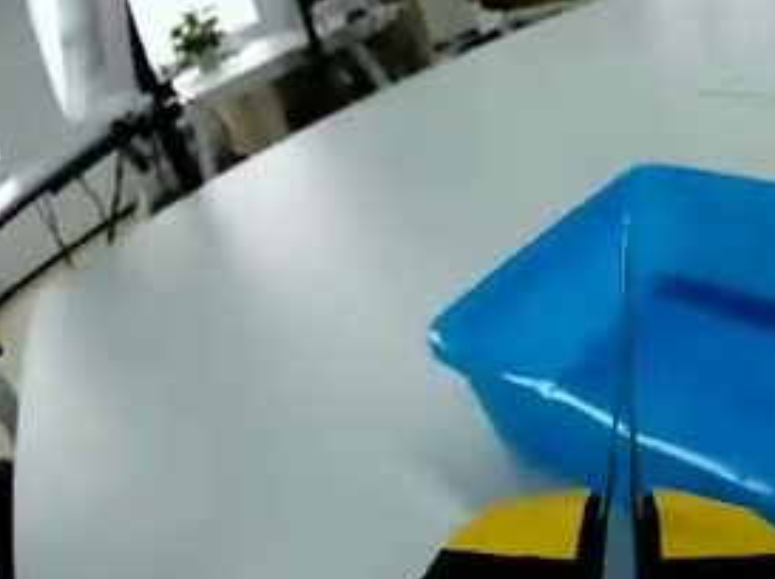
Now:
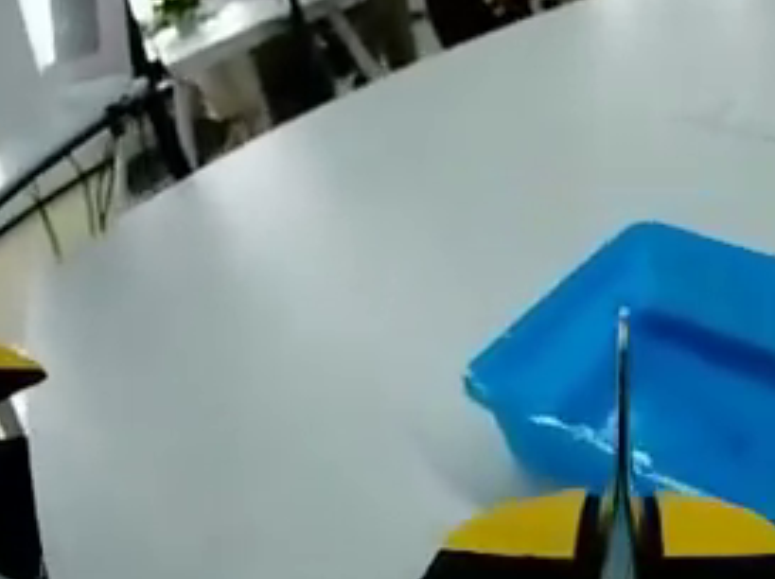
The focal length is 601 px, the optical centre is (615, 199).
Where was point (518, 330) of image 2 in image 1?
[503, 285]
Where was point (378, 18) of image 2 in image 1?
[399, 46]
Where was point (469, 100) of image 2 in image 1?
[479, 96]
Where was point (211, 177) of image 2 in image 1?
[221, 188]
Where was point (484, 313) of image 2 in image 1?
hidden
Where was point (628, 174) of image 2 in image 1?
[643, 146]
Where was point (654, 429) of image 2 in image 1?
[670, 407]
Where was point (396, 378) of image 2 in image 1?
[383, 363]
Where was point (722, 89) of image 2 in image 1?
[740, 63]
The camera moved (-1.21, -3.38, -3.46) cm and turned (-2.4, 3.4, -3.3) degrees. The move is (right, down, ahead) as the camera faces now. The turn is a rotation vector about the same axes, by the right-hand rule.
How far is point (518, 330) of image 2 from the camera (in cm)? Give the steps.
Match in image 1: (503, 285)
Lens distortion: small
Without the rotation = (503, 285) rotated by (2.4, -3.4, 3.3) degrees = (462, 253)
Parallax in y = 253 - 330 = -77 px
Pixels from centre = 253 - 199 = 54 px
Depth = (focal length * move down - pixels from centre * move ahead) / parallax = (601 * (-3.38) - 54 * (-3.46)) / (-77) = (-2031.38 - (-186.84)) / (-77) = -1844.54 / (-77) = 24.0 cm
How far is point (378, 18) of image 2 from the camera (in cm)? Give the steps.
Match in image 1: (399, 46)
Lens distortion: too large to triangulate
Depth by eye ≈ 225.2 cm
